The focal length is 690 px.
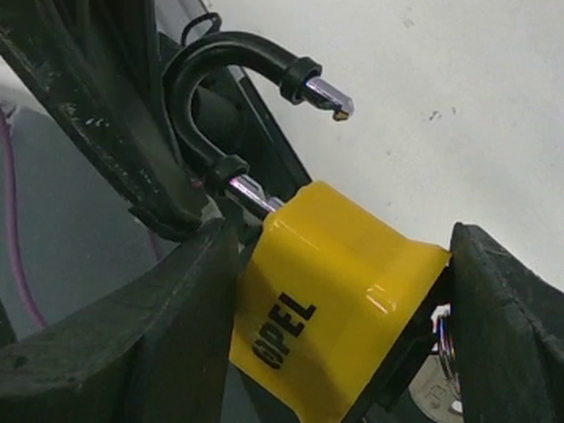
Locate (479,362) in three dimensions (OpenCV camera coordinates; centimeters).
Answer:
(3.0, 2.3, 10.5)

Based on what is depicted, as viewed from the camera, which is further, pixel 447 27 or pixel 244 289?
pixel 447 27

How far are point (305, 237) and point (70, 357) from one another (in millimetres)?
63

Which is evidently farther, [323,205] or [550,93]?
[550,93]

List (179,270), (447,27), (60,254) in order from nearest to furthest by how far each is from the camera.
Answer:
(179,270) < (447,27) < (60,254)

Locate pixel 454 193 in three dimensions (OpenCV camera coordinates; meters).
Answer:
(0.121, -0.013, 0.472)

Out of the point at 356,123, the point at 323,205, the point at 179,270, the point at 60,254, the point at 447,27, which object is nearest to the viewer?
the point at 179,270

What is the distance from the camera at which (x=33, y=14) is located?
11.4 cm

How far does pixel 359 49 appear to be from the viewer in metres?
0.547

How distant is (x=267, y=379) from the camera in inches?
5.78

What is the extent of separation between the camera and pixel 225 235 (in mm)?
132

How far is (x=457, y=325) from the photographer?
12.5cm

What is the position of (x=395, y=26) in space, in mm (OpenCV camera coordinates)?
(91, -148, 529)

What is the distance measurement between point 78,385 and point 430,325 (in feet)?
0.272

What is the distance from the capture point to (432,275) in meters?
0.131

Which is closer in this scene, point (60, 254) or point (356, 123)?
point (356, 123)

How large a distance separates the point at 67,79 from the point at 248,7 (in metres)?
0.544

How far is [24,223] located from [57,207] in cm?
5.3

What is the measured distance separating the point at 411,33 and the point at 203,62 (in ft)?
1.314

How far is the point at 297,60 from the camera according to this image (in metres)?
0.148

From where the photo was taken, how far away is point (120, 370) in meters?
0.075

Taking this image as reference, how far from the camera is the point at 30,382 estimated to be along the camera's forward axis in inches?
2.46
